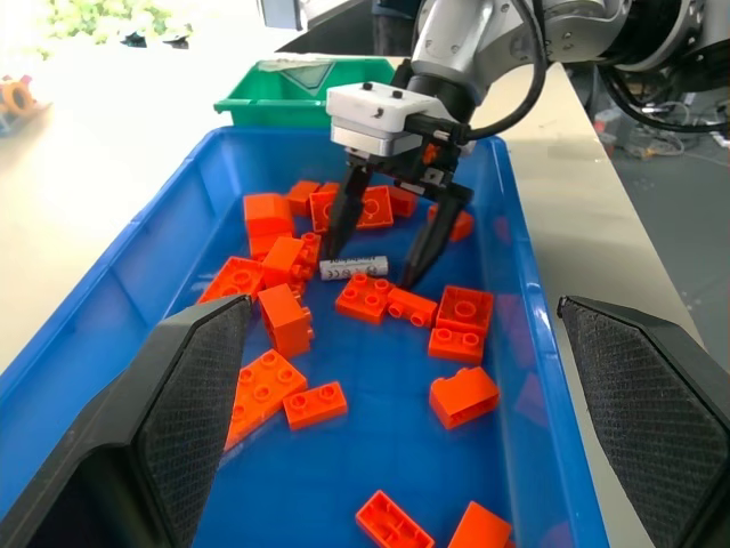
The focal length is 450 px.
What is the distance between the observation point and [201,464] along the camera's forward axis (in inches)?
2.87

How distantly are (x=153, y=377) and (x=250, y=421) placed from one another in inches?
6.61

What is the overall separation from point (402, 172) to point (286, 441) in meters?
0.159

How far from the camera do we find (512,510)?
19.0 centimetres

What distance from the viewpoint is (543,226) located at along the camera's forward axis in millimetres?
353

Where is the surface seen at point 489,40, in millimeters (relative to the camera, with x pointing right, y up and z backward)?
(72, 137, -254)

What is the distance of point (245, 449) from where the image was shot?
0.717 ft

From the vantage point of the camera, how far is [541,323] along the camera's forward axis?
0.655 feet

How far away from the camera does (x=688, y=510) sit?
0.204 feet

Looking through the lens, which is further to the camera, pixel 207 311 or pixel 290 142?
pixel 290 142

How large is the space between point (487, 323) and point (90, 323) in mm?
208

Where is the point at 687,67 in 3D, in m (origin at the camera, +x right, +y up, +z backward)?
(0.217, 0.142, -0.296)

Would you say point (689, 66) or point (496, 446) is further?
point (689, 66)

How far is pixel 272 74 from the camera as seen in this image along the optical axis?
1.469ft

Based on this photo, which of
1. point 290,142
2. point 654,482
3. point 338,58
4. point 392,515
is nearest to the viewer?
point 654,482

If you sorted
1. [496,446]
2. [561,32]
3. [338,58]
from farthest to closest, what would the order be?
[338,58]
[561,32]
[496,446]

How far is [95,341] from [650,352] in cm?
23.4

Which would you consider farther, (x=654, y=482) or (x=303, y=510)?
(x=303, y=510)

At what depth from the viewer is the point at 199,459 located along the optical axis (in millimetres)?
72

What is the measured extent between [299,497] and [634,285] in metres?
0.256

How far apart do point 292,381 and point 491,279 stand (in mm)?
136

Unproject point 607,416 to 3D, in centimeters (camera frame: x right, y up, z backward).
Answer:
(4.5, -2.5, -8.3)

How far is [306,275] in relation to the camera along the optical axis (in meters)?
0.296
